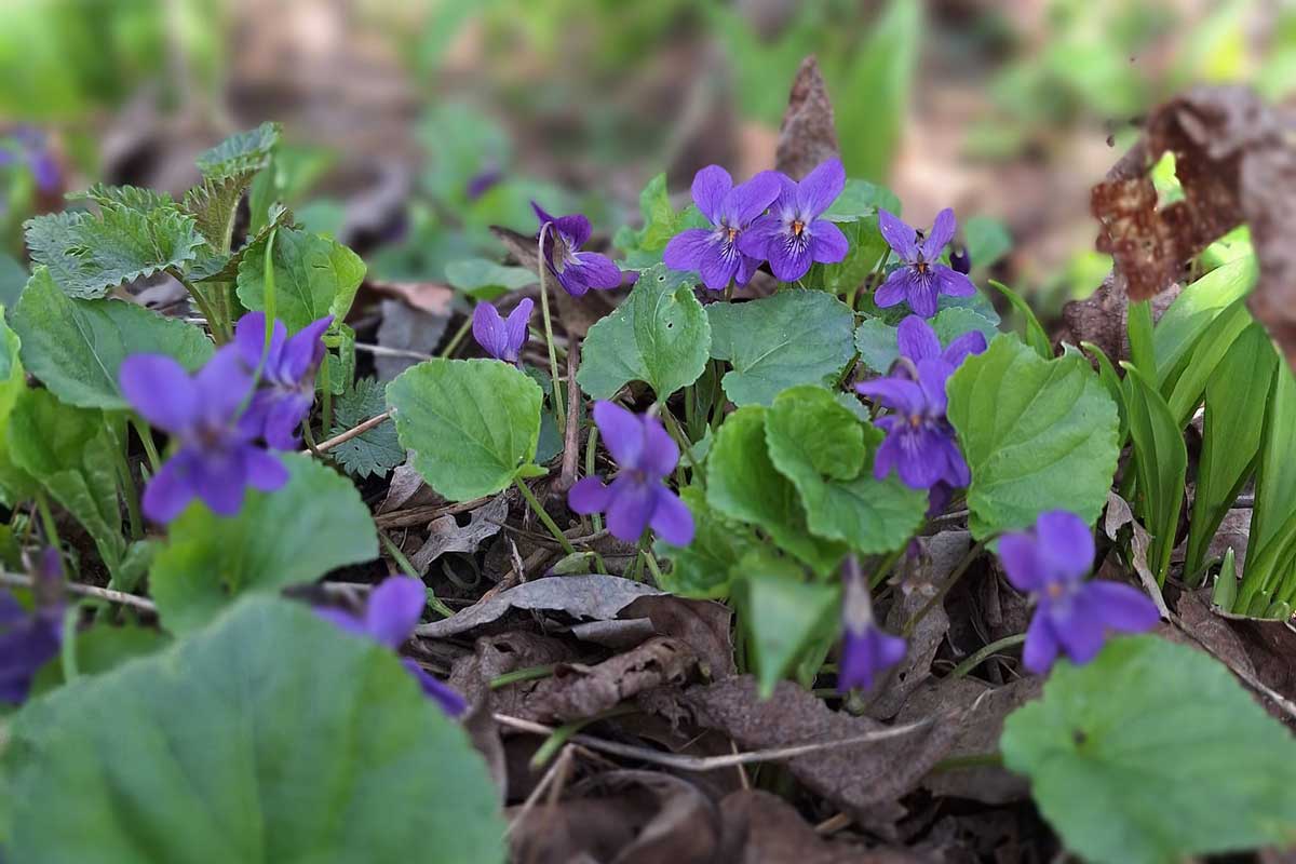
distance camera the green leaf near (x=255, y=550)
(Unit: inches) The depth is 9.0 in.
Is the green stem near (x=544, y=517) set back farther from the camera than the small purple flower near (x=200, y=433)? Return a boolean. True
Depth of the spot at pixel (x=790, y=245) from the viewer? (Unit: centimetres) 27.1 cm or so.
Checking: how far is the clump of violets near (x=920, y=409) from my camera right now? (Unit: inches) Close to 9.3 in.
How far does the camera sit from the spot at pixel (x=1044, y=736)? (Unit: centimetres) Looks like 21.8 cm.
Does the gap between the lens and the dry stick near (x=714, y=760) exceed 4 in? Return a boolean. True
